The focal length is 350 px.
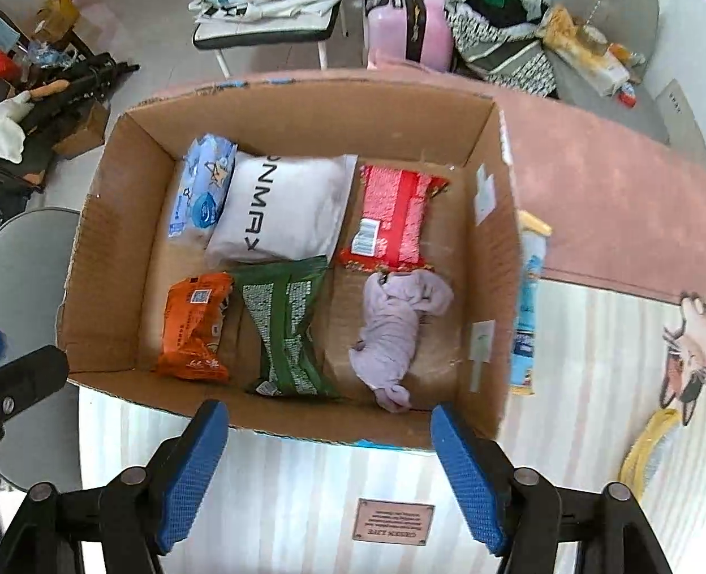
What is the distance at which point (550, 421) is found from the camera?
287 mm

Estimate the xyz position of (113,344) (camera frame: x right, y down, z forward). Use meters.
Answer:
(-0.233, 0.052, 0.278)

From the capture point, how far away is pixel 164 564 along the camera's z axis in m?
0.273

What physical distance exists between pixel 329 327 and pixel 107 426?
292 mm

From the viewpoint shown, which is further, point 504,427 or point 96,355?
point 504,427

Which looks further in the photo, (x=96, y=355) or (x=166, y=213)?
(x=166, y=213)

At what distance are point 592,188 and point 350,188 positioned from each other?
28.8 cm

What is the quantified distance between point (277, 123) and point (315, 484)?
34.0 cm

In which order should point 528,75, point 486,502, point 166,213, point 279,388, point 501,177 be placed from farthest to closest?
point 528,75
point 166,213
point 279,388
point 501,177
point 486,502

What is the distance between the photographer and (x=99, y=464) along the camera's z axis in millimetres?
298

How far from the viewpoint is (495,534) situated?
0.061 metres

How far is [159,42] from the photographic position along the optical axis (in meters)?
1.364

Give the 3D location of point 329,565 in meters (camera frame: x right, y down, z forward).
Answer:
(-0.019, 0.284, 0.272)

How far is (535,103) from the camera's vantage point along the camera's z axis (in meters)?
0.352

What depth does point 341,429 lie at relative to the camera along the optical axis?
0.210m

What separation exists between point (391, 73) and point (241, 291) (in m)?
0.315

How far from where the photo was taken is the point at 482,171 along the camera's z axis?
27.1 centimetres

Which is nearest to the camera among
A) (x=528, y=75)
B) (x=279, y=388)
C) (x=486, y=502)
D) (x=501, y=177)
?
(x=486, y=502)

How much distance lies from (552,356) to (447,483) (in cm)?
16.0

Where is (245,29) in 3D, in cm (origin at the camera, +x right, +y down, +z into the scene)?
(-29.1, -75.8, 77.1)

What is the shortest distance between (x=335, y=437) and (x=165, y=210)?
0.996ft

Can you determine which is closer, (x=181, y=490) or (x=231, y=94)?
(x=181, y=490)

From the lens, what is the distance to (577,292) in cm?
30.8
